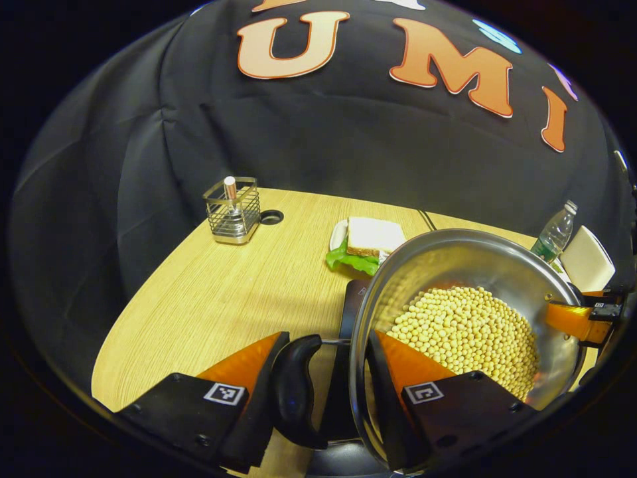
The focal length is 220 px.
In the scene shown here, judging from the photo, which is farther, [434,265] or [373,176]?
[373,176]

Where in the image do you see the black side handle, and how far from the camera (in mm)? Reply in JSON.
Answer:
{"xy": [295, 385], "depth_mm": 84}

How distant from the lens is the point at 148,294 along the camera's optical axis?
0.265 m

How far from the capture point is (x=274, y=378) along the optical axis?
3.34 inches

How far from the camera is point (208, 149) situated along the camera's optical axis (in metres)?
0.541

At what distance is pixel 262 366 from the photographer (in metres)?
0.091

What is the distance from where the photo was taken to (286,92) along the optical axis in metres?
0.409

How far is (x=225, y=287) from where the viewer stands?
31.0 centimetres

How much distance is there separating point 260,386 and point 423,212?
590 millimetres

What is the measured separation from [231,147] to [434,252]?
60.9 centimetres

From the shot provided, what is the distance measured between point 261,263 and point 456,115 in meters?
0.569

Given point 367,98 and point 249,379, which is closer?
point 249,379

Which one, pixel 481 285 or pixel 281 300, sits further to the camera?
pixel 281 300

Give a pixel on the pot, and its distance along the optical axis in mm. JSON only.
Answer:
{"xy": [461, 259], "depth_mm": 185}

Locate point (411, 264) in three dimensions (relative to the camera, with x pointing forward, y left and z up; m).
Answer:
(0.167, -0.079, -0.025)

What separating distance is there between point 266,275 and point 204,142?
52.2 cm

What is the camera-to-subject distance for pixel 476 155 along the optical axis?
0.390m

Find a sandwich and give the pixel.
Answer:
[371,239]

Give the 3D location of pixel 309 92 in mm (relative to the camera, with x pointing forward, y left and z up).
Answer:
(399, 23, 403)

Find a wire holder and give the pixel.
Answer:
(233, 212)

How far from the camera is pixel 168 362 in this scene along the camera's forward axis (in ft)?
0.605

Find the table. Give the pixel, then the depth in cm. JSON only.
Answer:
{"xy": [196, 299], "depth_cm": 28.4}
